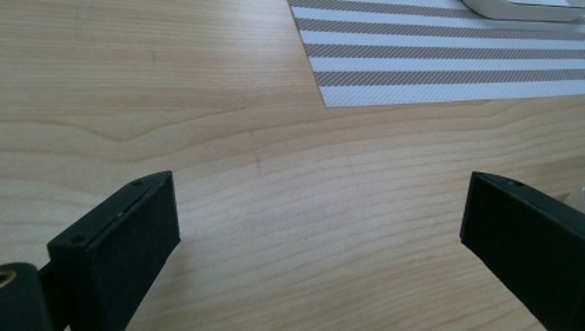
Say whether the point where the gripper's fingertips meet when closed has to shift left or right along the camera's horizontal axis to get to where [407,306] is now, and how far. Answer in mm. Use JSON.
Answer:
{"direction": "right", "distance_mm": 38}

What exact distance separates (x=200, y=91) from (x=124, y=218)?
0.10 meters

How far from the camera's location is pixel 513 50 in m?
0.24

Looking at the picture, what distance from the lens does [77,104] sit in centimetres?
13.0

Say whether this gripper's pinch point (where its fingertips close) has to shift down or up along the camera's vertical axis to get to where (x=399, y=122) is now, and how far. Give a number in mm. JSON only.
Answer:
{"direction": "up", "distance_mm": 32}

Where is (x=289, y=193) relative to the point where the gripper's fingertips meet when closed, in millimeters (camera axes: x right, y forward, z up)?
(-11, 20, -5)

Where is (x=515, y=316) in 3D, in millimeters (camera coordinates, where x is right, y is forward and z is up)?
(99, 132, -67)

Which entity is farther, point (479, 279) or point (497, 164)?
point (497, 164)

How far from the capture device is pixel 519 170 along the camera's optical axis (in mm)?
174

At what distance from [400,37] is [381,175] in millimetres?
115

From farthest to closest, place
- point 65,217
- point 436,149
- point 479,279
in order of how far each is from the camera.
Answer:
1. point 436,149
2. point 479,279
3. point 65,217

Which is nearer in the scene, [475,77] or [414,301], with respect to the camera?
[414,301]

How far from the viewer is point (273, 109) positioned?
15.3 centimetres

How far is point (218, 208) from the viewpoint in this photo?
12.3cm

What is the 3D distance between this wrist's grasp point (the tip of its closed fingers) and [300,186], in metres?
0.02

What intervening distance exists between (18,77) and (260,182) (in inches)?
4.51

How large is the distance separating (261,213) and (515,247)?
86 millimetres

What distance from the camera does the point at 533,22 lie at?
26.5 centimetres

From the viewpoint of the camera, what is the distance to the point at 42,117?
124 millimetres

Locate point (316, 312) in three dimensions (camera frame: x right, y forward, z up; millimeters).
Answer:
(9, 114, -56)

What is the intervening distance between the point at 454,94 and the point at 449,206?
0.08 meters

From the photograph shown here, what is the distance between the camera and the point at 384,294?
0.12 metres

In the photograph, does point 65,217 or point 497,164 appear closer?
point 65,217

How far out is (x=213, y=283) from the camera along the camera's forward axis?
0.361 feet

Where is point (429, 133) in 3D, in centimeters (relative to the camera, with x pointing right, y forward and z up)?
(7.9, 17.1, 1.9)

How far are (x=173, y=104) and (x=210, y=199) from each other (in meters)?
0.05

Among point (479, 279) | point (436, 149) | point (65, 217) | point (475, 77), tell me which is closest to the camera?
point (65, 217)
